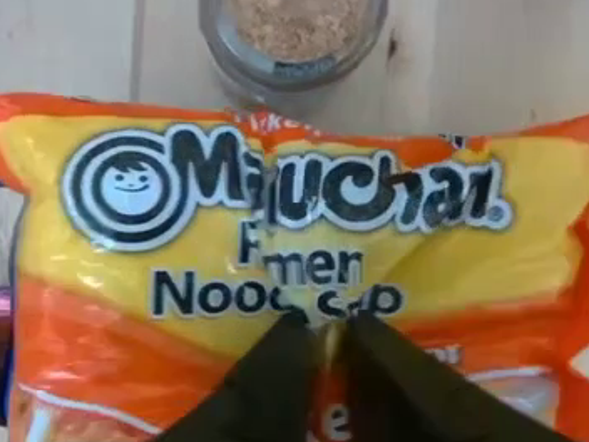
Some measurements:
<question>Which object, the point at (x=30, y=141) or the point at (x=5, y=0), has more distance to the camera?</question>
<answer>point at (x=5, y=0)</answer>
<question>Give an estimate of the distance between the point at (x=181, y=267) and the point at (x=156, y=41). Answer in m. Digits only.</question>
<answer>0.080</answer>
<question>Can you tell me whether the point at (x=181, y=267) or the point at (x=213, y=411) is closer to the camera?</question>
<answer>point at (x=213, y=411)</answer>
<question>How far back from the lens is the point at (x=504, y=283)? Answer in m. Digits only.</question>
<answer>0.113</answer>
